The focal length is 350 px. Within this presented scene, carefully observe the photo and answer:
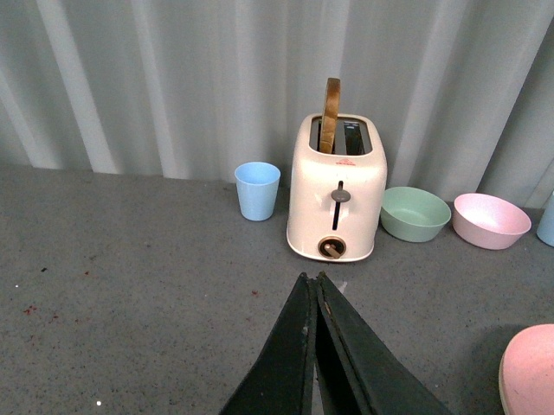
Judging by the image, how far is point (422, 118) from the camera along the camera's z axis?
0.597 metres

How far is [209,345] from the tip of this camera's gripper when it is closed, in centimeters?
34.7

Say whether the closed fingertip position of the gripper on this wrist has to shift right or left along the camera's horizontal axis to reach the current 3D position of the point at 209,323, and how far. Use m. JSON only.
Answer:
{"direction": "left", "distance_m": 0.093}

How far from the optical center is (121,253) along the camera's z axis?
0.538 meters

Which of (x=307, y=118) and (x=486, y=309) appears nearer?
(x=486, y=309)

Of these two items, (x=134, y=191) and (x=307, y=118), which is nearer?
(x=307, y=118)

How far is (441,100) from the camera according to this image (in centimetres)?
59.3

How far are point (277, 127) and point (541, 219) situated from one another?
50.2cm

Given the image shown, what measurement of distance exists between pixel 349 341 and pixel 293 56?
59.1cm

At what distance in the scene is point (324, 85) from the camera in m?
0.587

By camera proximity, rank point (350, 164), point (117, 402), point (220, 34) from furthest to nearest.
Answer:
point (220, 34), point (350, 164), point (117, 402)

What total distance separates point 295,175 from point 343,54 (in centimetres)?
23.4

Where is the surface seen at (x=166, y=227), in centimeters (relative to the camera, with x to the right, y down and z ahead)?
(-19.0, 2.7, 59.7)

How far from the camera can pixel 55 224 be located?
0.594 m

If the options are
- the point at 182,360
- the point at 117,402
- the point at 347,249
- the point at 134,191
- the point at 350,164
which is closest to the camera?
the point at 117,402

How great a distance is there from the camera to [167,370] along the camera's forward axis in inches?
14.95

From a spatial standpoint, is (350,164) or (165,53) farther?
(165,53)

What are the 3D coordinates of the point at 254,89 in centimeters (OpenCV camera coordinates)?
(-4.0, -21.6, 60.5)

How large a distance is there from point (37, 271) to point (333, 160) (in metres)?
0.454

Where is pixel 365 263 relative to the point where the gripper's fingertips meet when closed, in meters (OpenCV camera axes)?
(0.130, 0.058, 0.437)

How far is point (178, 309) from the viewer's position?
0.450m

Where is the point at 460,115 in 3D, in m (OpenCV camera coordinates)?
(0.317, -0.168, 0.593)

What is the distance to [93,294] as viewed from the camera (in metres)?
0.468

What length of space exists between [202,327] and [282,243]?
0.198m

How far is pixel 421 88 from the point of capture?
0.562m

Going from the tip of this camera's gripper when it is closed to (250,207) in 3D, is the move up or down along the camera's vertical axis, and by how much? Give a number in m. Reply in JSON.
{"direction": "up", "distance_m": 0.029}

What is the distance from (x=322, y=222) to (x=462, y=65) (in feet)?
1.175
